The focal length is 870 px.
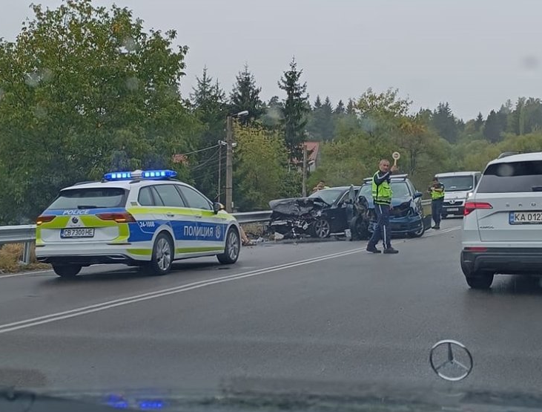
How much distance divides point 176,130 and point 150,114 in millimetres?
1638

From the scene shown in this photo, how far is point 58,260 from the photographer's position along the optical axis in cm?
1301

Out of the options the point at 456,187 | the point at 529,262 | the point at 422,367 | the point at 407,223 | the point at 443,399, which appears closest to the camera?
the point at 443,399

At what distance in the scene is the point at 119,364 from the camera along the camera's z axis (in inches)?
266

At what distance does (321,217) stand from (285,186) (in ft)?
158

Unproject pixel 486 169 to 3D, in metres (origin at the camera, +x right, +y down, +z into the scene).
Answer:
(2.56, -0.43, 10.28)

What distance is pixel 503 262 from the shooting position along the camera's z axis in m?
9.78

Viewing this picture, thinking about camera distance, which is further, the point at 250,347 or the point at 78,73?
the point at 78,73

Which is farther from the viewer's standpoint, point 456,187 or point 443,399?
point 456,187

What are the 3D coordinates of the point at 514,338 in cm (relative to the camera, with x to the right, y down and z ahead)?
(212, 114, 750)

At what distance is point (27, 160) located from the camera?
37.3 metres

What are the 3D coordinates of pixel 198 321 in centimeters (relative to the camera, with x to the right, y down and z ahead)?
(-74, 116, 878)

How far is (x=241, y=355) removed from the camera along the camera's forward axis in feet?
23.0

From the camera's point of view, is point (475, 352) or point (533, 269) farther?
point (533, 269)

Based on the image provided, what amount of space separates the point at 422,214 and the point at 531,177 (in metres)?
13.8

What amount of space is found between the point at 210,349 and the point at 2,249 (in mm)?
10497

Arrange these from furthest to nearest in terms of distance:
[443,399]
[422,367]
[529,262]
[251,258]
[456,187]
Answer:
[456,187]
[251,258]
[529,262]
[422,367]
[443,399]

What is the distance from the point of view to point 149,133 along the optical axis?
3786 centimetres

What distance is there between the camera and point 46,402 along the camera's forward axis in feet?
8.99

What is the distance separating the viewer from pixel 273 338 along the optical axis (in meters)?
7.75

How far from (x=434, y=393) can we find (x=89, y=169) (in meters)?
34.2

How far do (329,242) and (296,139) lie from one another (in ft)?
181

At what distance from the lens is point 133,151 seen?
35825 millimetres
